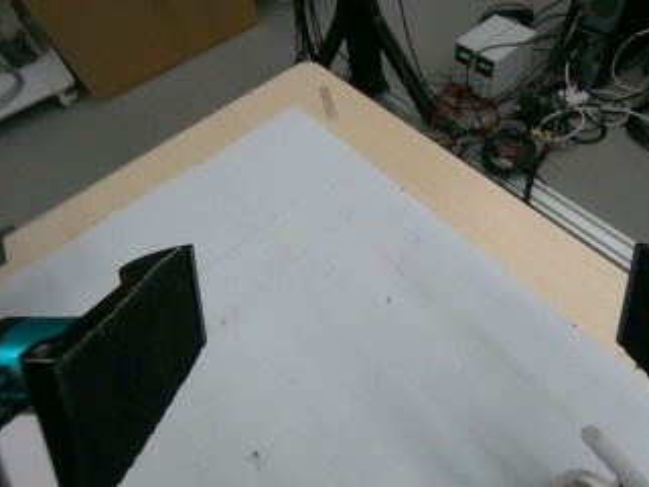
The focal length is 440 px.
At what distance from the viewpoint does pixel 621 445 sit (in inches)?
11.00

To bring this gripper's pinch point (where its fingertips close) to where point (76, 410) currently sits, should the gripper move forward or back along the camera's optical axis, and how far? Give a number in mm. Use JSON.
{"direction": "back", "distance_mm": 52}

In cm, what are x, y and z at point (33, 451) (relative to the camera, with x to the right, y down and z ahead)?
(-22.5, 16.2, 36.3)

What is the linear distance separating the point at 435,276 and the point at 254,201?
203 millimetres

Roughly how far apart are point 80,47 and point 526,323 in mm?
1785

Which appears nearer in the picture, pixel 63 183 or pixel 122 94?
pixel 63 183

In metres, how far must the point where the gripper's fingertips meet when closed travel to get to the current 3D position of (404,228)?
0.306

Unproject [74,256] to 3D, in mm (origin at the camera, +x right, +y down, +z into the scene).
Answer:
(-254, 13, 471)

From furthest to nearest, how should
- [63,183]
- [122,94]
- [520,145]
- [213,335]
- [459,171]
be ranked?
[122,94] → [63,183] → [520,145] → [459,171] → [213,335]

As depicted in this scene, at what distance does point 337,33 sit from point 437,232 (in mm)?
1063

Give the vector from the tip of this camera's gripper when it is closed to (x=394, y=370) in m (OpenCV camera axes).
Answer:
(0.036, 0.092, 0.229)

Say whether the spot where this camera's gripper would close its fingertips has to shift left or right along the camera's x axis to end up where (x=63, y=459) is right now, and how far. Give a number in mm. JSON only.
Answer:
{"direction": "left", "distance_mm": 52}

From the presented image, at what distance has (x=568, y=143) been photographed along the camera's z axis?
1243 millimetres

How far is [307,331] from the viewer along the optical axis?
373mm

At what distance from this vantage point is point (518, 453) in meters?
0.291

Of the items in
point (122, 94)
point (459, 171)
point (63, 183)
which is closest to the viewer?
point (459, 171)

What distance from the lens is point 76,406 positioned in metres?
0.059

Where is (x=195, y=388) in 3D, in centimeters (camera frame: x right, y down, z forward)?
(-10.2, 11.7, 36.4)

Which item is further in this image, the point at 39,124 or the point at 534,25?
the point at 39,124

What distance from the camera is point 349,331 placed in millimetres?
365

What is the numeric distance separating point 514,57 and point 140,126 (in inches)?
51.22

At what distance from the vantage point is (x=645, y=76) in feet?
4.246

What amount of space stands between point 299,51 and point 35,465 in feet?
3.345

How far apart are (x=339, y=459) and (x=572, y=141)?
1.269 metres

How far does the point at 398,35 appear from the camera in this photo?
1.704 metres

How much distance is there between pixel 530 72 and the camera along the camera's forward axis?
141.0 centimetres

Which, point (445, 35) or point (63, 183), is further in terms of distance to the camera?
point (445, 35)
